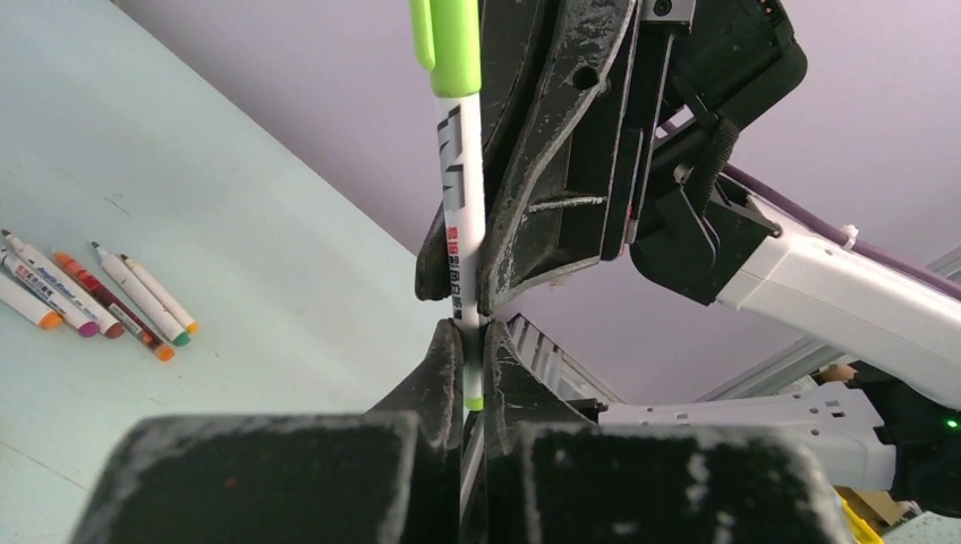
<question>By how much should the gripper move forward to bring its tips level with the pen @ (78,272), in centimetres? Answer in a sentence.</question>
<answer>I'd say 15.2cm.</answer>
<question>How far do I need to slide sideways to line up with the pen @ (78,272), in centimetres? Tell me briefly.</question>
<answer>30.3cm left or so.</answer>
